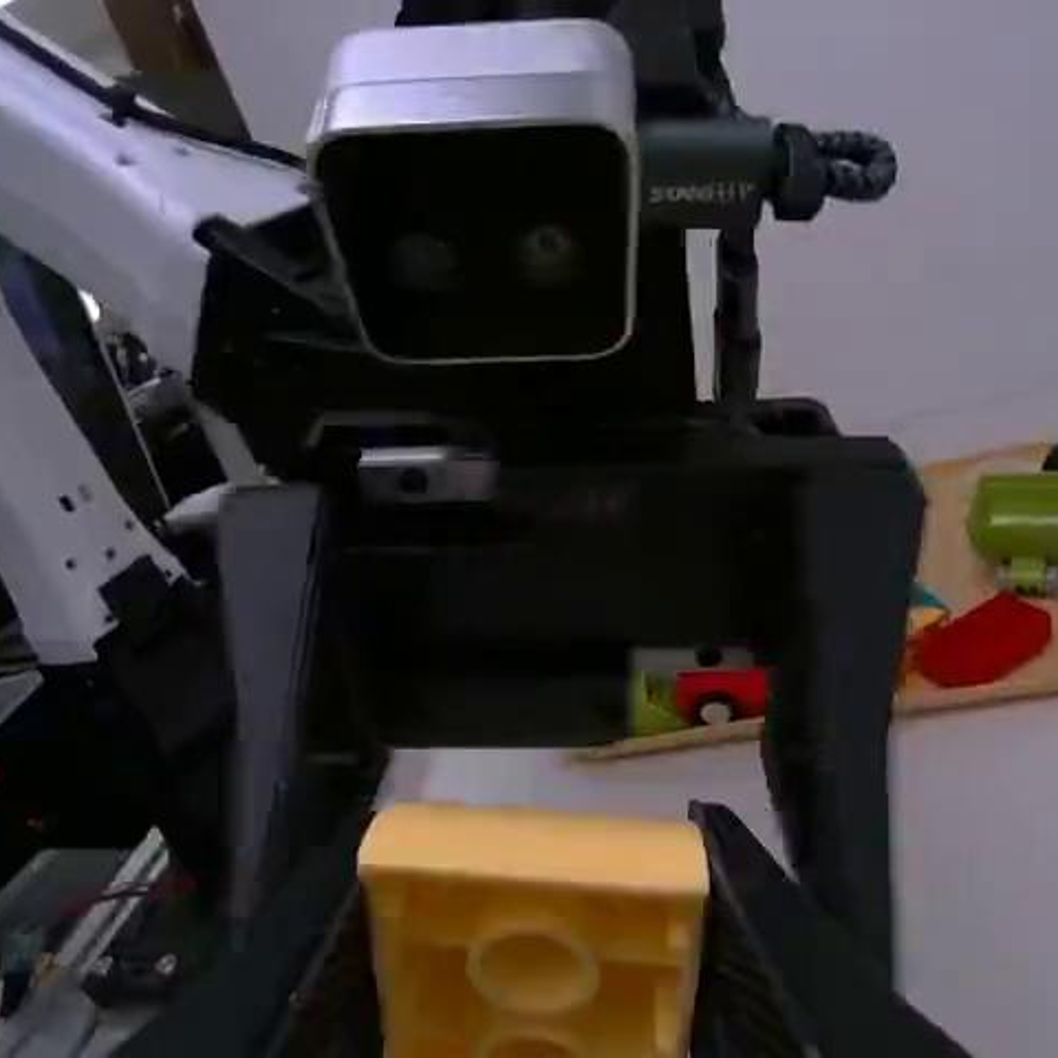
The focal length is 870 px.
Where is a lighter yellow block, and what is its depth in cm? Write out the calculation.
Position in the image: (538, 935)
Opposite edges: (373, 931), (699, 931)
Size in the image = 699 - 373 = 326 px
Actual size ≈ 2.9 cm
Depth = focal length × actual size / size in the image = 870 × 2.9 / 326 = 7.7 cm
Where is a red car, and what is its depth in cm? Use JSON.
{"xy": [708, 695], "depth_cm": 48.7}
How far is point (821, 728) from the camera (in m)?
0.121
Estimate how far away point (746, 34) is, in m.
0.661
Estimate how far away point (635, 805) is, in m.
0.469
